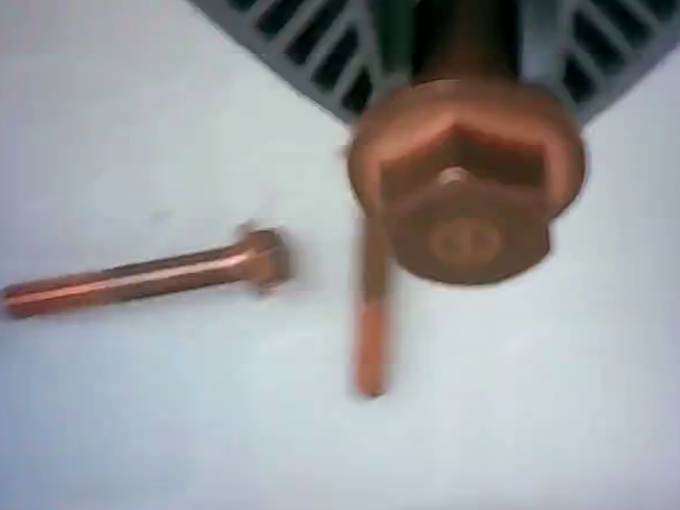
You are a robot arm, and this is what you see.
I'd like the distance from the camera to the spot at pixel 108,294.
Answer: 10.2 inches
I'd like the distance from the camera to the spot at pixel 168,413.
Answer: 10.5 inches
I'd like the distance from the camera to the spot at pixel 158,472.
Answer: 10.3 inches
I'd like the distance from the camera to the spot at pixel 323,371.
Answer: 10.8 inches
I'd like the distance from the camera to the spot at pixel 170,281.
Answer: 10.2 inches
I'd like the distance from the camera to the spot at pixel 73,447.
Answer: 10.3 inches
